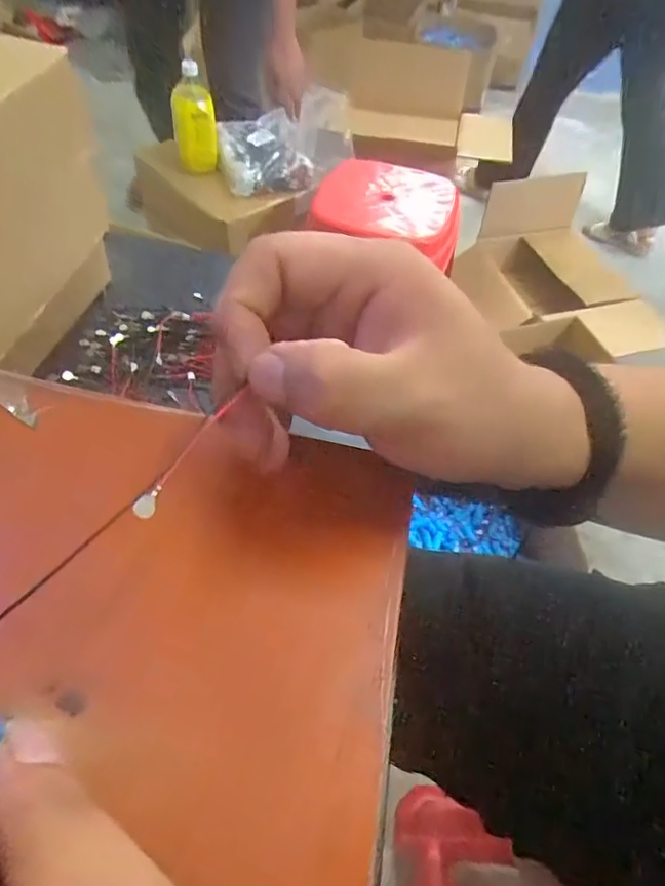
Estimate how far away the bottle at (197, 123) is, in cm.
115.8
